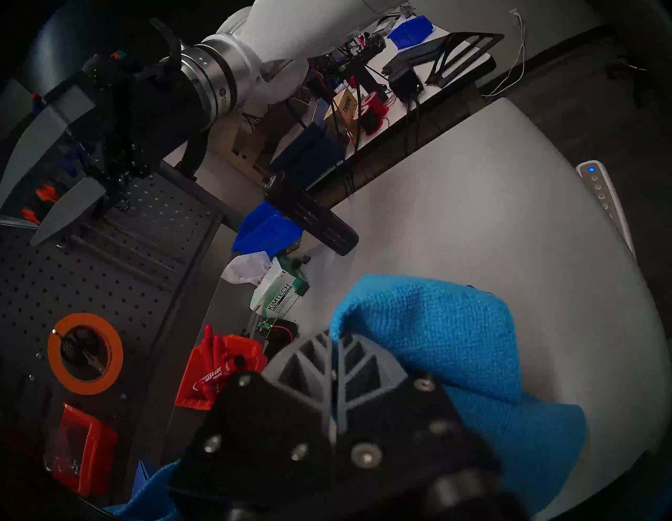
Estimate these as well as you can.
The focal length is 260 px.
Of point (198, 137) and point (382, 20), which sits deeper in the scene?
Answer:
point (382, 20)
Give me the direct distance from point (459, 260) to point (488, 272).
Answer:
about 4.5 centimeters
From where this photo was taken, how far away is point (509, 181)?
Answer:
about 33.5 centimeters
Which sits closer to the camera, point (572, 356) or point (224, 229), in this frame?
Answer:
point (572, 356)
